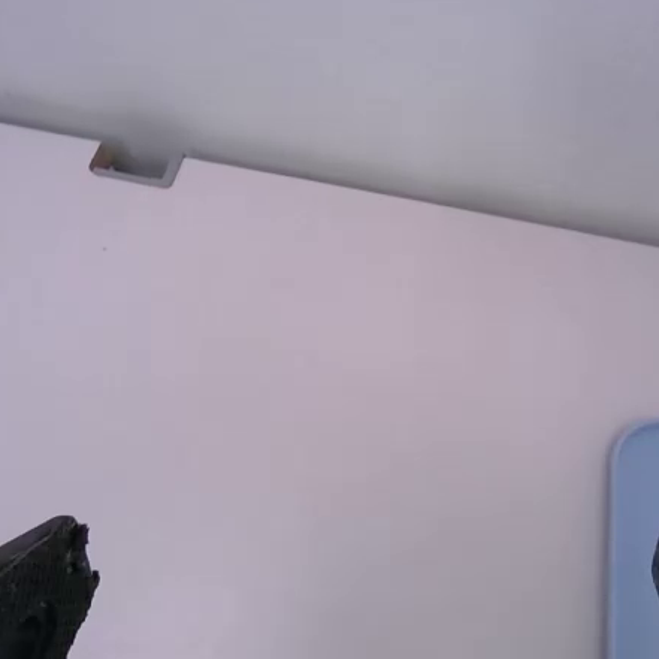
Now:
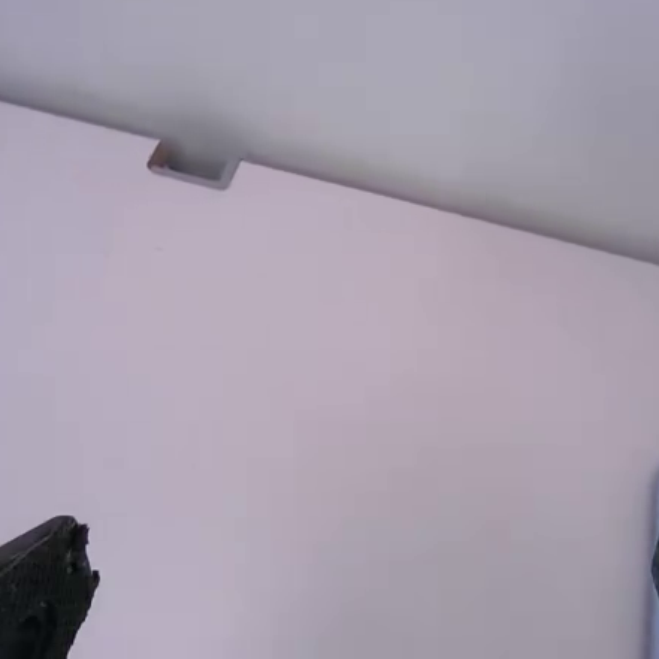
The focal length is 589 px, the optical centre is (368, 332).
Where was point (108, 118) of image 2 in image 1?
[48, 122]
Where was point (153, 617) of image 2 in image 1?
[111, 620]
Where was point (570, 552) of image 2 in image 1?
[527, 526]
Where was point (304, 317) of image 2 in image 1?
[253, 310]
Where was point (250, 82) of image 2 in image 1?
[185, 77]
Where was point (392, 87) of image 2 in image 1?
[326, 73]
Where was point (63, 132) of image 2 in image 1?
[1, 138]
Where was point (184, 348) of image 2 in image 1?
[133, 349]
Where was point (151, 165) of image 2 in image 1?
[93, 166]
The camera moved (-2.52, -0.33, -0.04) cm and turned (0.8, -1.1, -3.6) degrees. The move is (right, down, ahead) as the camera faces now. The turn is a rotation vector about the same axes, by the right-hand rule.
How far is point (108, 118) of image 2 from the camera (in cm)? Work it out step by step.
In image 1: (48, 122)
Lens distortion: small
Corrected for the turn = (48, 122) rotated by (-0.8, 1.1, 3.6) degrees = (77, 114)
Disparity in x = 77 - 108 = -31 px
Pixels from centre = 77 - 368 = -291 px
Depth = (focal length * move right - pixels from centre * move ahead) / disparity = (589 * (-2.52) - (-291) * (-0.04)) / (-31) = (-1484.28 - 11.64) / (-31) = -1495.92 / (-31) = 48.3 cm
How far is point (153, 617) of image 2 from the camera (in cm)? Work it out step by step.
In image 1: (111, 620)
Lens distortion: small
Corrected for the turn = (111, 620) rotated by (-0.8, 1.1, 3.6) degrees = (105, 611)
Disparity in x = 105 - 153 = -48 px
Pixels from centre = 105 - 368 = -263 px
Depth = (focal length * move right - pixels from centre * move ahead) / disparity = (589 * (-2.52) - (-263) * (-0.04)) / (-48) = (-1484.28 - 10.52) / (-48) = -1494.8 / (-48) = 31.1 cm
